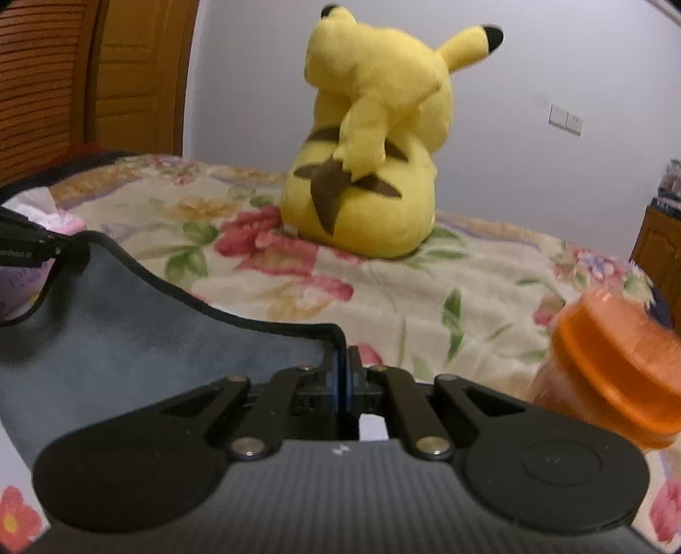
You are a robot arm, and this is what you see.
depth check: the spot at pixel (99, 146) vs the double wall switch near (565, 119), which is farther

The double wall switch near (565, 119).

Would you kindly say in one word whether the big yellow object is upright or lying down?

Upright

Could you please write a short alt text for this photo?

A Pikachu plush sits on a flower-patterned cloth while a gripper holds dark grey fabric in the foreground.

Does the camera see the spot at pixel (185, 163) at a greater distance than the spot at pixel (392, 21)?

Nope.

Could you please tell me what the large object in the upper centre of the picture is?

It is a yellow Pikachu plush toy, seen from behind.

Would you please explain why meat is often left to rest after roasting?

Resting lets the juices settle back through the meat, so fewer run out when it is carved.

The wooden door near (128, 73) and the spot at pixel (78, 206): which one is nearer to the camera?

The spot at pixel (78, 206).

Judging by depth only, is the spot at pixel (545, 454) nearer to the viewer than the spot at pixel (311, 74)?

Yep.

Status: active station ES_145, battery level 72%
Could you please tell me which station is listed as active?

The active station is ES_145.

